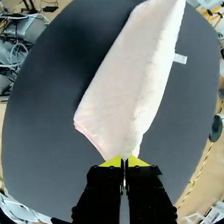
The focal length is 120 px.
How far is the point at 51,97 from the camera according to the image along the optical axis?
253 mm

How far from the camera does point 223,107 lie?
4.171 ft

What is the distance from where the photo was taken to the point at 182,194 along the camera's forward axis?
3.970ft

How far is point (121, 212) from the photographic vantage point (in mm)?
289

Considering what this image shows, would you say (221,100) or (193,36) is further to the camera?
(221,100)

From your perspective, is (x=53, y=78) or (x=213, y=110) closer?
(x=53, y=78)

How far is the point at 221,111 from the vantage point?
125.9 cm

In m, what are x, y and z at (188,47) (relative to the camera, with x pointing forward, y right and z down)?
(0.315, 0.275, -0.246)

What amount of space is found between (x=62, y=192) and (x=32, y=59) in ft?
1.233

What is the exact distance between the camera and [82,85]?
0.265m

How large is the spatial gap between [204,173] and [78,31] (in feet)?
7.500

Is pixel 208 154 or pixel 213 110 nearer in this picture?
pixel 213 110

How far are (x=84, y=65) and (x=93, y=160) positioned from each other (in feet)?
0.770

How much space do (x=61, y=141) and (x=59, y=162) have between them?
0.060m

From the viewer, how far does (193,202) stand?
128.3 centimetres

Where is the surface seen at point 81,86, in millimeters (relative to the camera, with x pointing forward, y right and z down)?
(265, -73, -60)

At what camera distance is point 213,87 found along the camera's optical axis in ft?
1.117

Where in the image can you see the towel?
(134,82)
